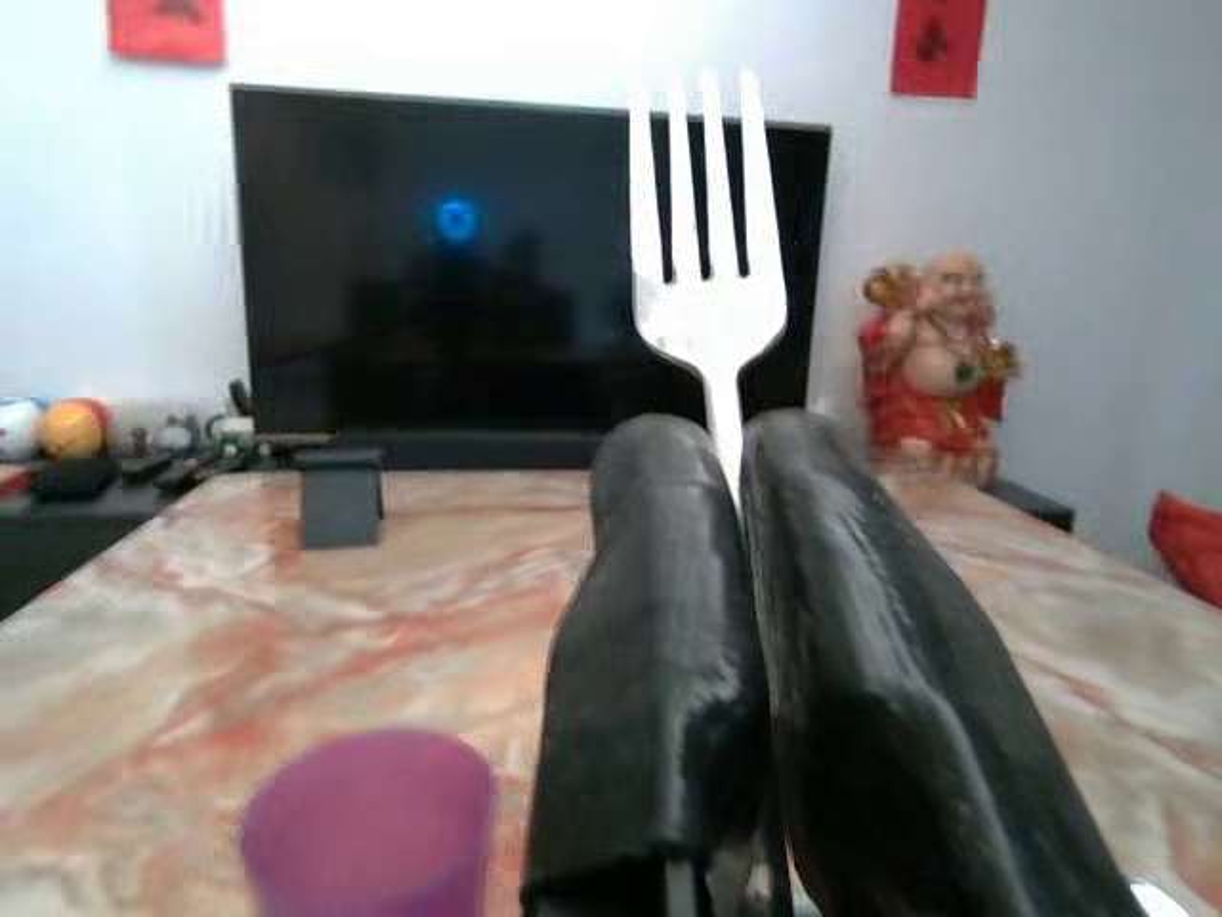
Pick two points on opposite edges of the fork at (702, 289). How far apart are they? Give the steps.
Actual size: about 2.5 cm
Endpoints: (635, 293), (784, 285)
Size in the image = sqrt((784 - 635)^2 + (293 - 285)^2) = 149 px
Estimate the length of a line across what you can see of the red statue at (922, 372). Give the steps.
Actual size: about 30.2 cm
Endpoints: (866, 377), (1018, 364)
Size in the image = sqrt((1018 - 866)^2 + (377 - 364)^2) = 153 px
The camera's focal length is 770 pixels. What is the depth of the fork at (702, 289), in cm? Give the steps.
Depth = focal length * actual size / size in the image = 770 * 2.5 / 149 = 12.9 cm
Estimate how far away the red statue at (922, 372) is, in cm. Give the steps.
Depth = focal length * actual size / size in the image = 770 * 30.2 / 153 = 152.0 cm
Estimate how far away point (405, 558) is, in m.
0.657
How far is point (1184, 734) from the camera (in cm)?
43.1
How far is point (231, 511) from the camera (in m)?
0.768
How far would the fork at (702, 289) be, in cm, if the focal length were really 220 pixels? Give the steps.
Depth = focal length * actual size / size in the image = 220 * 2.5 / 149 = 3.7 cm
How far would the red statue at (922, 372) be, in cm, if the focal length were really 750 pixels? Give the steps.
Depth = focal length * actual size / size in the image = 750 * 30.2 / 153 = 148.0 cm
